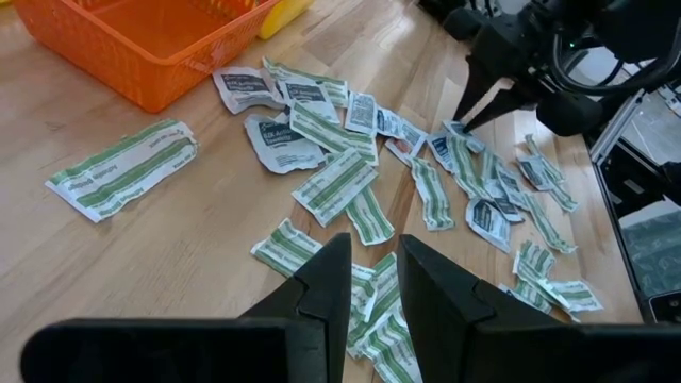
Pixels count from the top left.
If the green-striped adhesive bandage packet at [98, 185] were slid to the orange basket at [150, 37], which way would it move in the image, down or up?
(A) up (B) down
(A)
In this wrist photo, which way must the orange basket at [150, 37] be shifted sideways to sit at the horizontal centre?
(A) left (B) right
(B)
